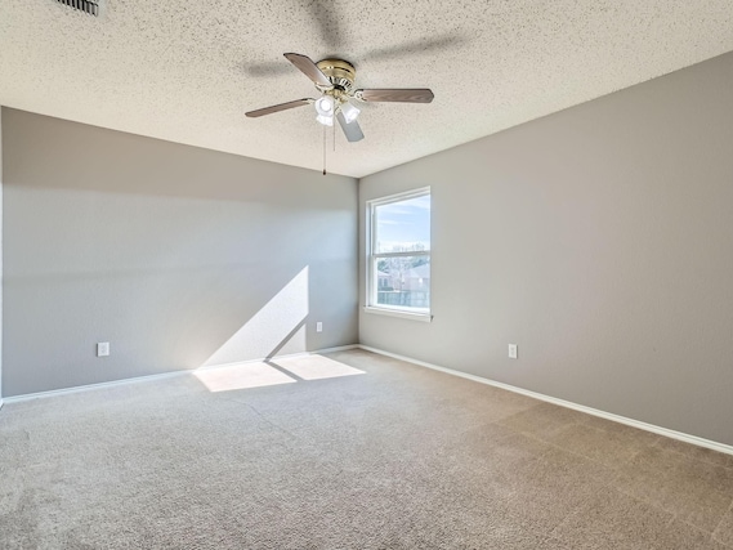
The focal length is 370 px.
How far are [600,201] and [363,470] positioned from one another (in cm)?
255

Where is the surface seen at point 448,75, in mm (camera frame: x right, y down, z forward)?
(560, -1360, 2541)

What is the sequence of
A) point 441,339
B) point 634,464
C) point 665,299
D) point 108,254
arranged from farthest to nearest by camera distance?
point 441,339 → point 108,254 → point 665,299 → point 634,464

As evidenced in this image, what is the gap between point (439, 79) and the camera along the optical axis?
2.59 m

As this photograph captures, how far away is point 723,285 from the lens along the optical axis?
2.29m

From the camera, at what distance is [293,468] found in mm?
2063

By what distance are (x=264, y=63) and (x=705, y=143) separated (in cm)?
283

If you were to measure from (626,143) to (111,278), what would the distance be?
176 inches

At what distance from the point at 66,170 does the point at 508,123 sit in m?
3.94

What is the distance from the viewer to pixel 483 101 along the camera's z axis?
2901 mm

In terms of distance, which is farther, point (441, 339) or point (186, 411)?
point (441, 339)

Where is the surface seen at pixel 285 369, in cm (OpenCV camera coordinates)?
(-91, 105, 415)

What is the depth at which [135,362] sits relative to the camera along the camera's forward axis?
362 centimetres

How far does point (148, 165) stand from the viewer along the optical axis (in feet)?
12.1

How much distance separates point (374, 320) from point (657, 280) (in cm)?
318

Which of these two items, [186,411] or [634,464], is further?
[186,411]

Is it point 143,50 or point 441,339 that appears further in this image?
point 441,339

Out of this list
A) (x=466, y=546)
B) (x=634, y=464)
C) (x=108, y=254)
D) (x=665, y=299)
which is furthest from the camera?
(x=108, y=254)

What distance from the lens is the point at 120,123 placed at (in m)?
3.34

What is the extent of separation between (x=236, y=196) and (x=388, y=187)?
6.15ft

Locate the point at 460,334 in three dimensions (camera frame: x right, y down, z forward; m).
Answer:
(0.98, 0.62, 3.91)

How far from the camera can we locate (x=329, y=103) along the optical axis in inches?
92.0

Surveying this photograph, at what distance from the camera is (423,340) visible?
4342mm
